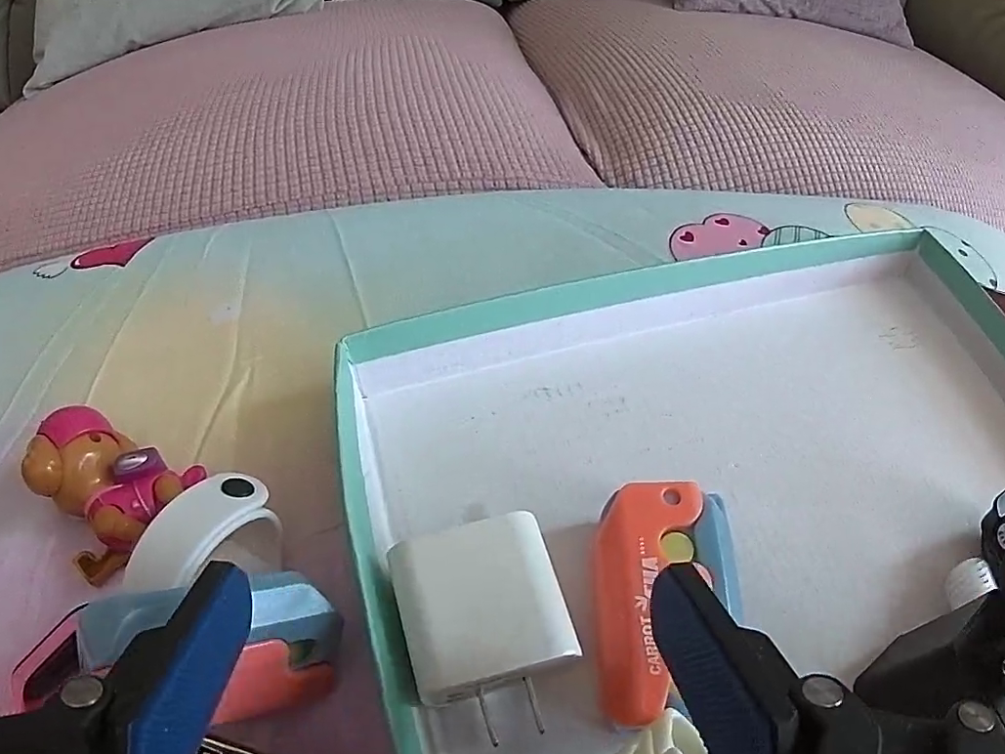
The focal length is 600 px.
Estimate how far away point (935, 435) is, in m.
0.184
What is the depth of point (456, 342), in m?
0.208
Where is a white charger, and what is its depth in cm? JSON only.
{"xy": [479, 596], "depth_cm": 14.3}
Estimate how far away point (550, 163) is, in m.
0.363
